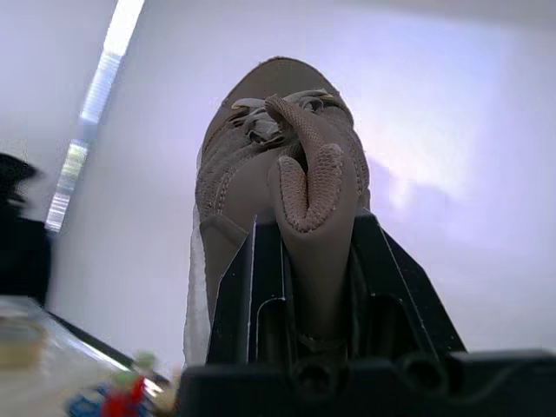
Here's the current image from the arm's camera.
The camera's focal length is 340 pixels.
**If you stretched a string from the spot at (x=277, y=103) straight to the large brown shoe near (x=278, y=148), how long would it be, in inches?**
About 0.5 in, straight-line.

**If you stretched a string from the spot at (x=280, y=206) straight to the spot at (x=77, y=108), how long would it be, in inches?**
About 47.1 in, straight-line.

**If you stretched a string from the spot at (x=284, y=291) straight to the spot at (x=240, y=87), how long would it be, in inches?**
About 5.7 in, straight-line.

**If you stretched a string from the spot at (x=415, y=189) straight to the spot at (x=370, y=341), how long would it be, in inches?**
About 30.0 in, straight-line.

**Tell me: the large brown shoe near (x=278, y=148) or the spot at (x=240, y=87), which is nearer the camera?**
The closer one is the large brown shoe near (x=278, y=148).

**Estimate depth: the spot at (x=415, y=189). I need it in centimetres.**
It's roughly 76.6 cm from the lens.

